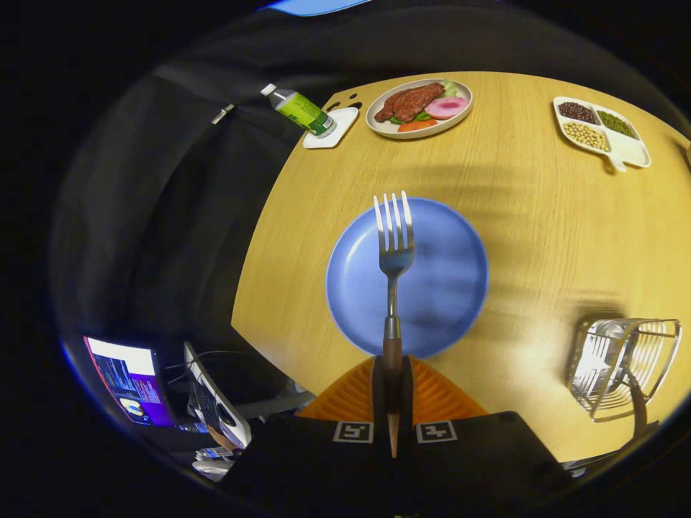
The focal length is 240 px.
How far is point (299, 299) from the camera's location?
0.370 meters

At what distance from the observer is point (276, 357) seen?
0.379 meters

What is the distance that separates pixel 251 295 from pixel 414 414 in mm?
451

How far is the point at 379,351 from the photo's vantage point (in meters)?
0.248

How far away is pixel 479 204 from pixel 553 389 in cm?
25.7

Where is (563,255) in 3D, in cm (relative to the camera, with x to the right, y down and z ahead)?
(21.8, -0.8, 16.3)

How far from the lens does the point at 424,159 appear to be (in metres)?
0.305

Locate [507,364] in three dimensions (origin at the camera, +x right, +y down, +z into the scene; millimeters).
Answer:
(154, 121, 170)

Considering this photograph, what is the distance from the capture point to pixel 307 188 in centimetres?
44.8

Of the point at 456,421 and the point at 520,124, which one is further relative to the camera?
the point at 520,124

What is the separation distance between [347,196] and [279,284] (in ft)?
0.685

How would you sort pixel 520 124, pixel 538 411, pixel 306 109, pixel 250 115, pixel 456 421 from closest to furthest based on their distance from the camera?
pixel 456 421
pixel 538 411
pixel 520 124
pixel 306 109
pixel 250 115

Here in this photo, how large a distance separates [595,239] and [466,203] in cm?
16.7

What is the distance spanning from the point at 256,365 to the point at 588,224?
51.23 inches

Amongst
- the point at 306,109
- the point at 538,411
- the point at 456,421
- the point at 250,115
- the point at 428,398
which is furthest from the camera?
the point at 250,115

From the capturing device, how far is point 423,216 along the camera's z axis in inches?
10.39

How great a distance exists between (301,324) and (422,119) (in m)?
0.431

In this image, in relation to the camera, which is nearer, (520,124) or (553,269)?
(553,269)

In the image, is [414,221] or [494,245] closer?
[494,245]

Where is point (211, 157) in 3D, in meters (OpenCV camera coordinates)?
(-0.535, -0.435, 0.714)

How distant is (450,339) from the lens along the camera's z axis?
0.199 metres

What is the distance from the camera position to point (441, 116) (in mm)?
291

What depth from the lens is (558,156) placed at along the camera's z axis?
7.08 inches
